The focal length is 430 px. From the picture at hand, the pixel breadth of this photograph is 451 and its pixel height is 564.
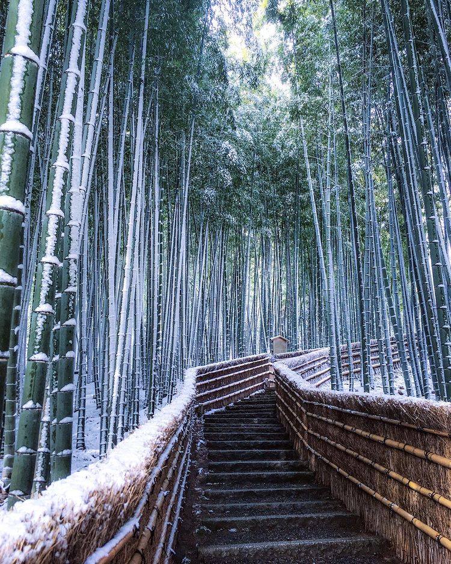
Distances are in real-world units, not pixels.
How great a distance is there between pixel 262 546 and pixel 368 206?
3787mm

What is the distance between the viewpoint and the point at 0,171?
2.97 feet

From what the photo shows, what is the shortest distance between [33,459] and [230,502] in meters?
1.89

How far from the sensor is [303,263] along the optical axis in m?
10.9

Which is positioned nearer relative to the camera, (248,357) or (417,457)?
(417,457)

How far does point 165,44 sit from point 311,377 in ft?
16.4

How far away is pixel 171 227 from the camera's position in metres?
5.32

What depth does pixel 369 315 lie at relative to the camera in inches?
302

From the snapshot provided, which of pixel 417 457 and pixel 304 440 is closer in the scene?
pixel 417 457

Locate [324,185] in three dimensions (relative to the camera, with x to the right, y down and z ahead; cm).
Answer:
(185, -180, 800)

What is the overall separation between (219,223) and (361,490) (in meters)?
5.97

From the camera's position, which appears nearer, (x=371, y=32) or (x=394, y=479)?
(x=394, y=479)

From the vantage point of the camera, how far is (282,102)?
27.2 feet

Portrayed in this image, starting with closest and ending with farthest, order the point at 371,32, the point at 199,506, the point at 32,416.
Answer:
the point at 32,416
the point at 199,506
the point at 371,32

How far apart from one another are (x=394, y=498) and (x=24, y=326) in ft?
10.6

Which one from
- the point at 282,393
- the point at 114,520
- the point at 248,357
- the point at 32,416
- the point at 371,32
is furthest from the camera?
the point at 248,357

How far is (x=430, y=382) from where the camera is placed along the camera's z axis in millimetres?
7277

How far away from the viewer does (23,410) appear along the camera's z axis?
112cm

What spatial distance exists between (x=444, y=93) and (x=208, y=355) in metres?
5.62

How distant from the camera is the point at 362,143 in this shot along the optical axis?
17.6ft

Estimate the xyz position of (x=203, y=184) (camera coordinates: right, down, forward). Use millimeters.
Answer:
(-353, -1568, 6891)

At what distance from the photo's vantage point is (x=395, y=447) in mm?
2049

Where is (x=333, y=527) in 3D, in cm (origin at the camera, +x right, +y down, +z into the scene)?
(60, 135, 236)
